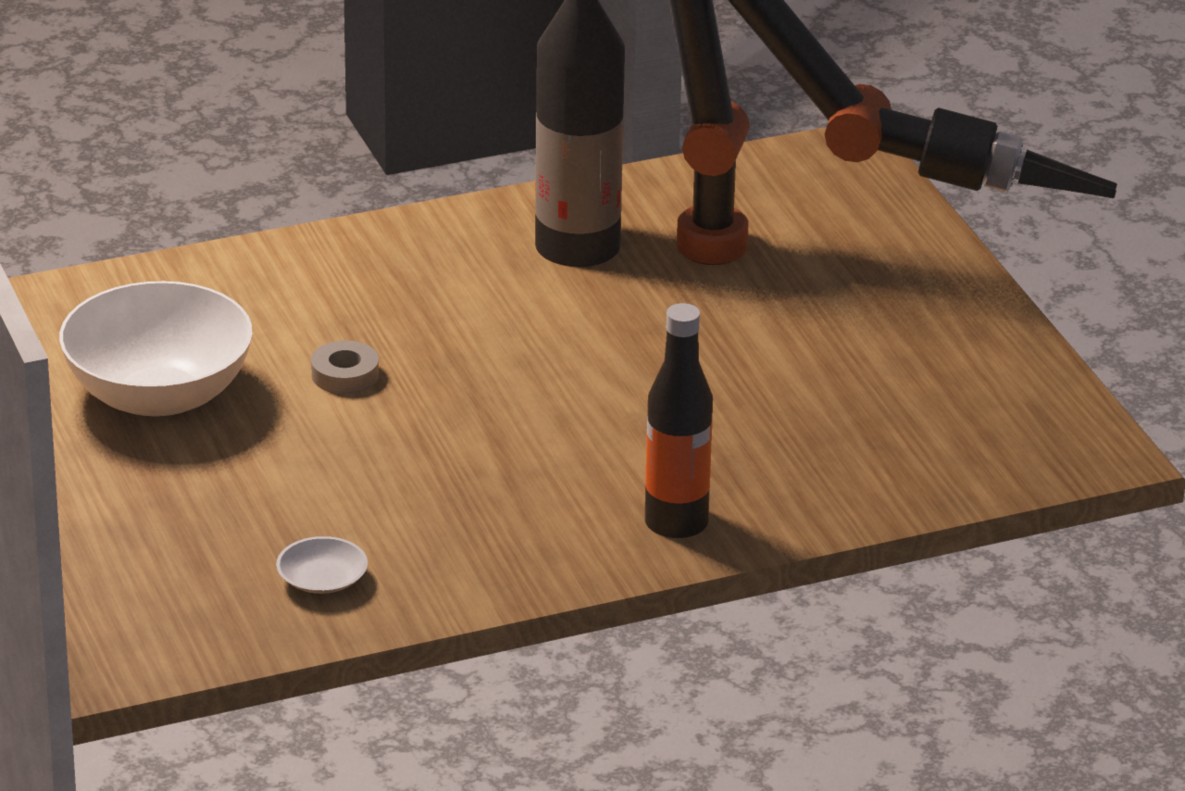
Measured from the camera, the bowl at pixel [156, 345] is 4.29 metres away.
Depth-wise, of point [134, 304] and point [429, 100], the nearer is point [134, 304].
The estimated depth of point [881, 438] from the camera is 4.20 metres.
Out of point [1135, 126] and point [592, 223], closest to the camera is point [592, 223].
